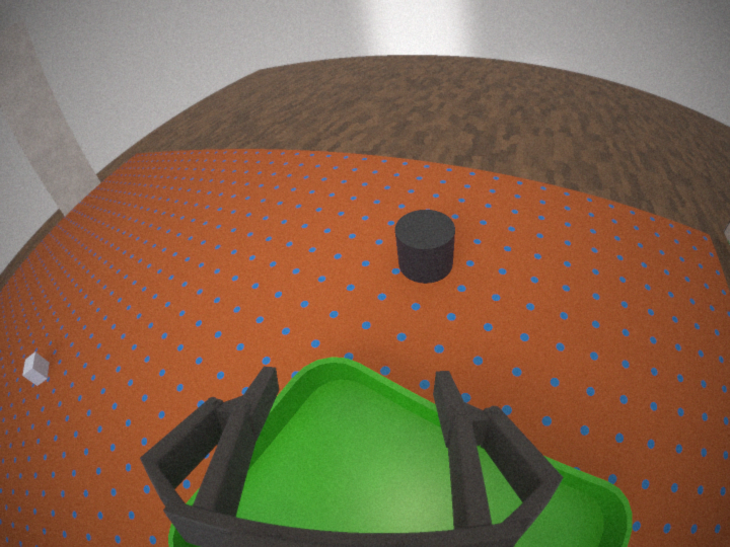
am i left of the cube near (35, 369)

no

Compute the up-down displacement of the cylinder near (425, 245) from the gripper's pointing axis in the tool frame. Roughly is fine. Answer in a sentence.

You need 2 inches up.

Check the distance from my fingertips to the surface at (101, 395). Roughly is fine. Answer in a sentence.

It's 10 inches.

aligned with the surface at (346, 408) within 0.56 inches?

no

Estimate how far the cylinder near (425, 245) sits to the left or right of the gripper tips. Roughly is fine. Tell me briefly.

Something like 2 inches to the right.

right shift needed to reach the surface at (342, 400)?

no

